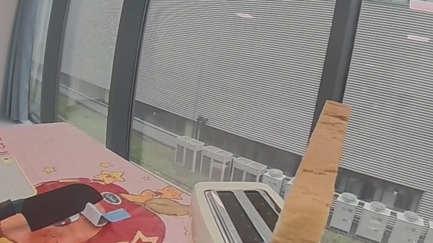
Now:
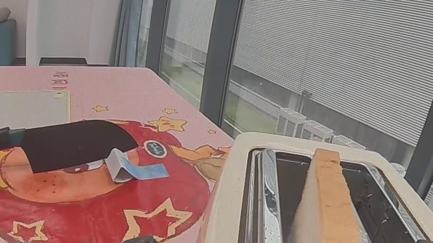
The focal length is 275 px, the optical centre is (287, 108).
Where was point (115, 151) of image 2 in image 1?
[89, 205]
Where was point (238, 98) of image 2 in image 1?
[141, 134]
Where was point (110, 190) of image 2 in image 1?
[96, 233]
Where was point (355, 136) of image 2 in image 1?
[255, 155]
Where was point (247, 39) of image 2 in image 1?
[148, 79]
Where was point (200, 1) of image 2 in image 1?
[97, 40]
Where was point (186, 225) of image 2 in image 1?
out of view
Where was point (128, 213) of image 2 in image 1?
out of view
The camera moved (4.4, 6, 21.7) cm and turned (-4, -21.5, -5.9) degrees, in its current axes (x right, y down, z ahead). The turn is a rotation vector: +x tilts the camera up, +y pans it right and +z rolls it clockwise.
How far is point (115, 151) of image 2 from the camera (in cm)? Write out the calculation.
In image 1: (89, 205)
Lens distortion: too large to triangulate
Depth ≈ 36.5 cm
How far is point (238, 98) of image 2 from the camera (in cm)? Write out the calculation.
In image 1: (141, 134)
Lens distortion: too large to triangulate
Depth ≈ 186.4 cm
